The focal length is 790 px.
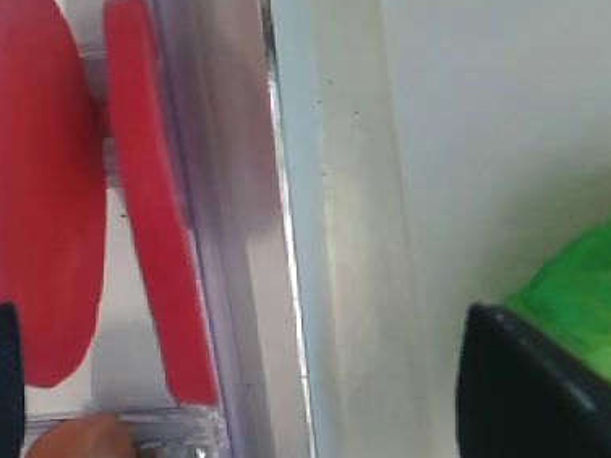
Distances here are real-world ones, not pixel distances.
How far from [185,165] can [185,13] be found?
4.0 cm

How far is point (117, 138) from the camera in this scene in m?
0.12

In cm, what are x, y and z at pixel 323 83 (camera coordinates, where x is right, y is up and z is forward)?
(0.5, 3.7, 19.8)

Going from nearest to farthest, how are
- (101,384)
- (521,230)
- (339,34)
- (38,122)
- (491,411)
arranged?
(491,411) → (38,122) → (339,34) → (521,230) → (101,384)

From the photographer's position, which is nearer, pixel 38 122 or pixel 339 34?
pixel 38 122

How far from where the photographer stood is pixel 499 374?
109mm

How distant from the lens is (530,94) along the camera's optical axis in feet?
0.66

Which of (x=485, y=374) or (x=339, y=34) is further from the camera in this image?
(x=339, y=34)

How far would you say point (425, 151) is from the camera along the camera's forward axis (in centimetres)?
20.7

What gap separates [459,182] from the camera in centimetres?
21.2

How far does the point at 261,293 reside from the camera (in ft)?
0.74

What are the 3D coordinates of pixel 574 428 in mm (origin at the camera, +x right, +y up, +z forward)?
(28, -21, 91)

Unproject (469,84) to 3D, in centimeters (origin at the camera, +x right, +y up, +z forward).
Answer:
(4.0, 3.6, 19.9)

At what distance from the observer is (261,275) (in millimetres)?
223

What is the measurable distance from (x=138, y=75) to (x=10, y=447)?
0.196 ft

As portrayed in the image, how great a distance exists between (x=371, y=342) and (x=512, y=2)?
103mm

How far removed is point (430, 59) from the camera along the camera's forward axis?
0.20 m

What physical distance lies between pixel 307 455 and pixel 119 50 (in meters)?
0.16

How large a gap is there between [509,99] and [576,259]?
1.63 inches

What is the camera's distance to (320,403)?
246 mm

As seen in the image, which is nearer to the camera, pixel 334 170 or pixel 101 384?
pixel 334 170

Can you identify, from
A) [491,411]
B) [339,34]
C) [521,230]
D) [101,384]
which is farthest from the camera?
[101,384]
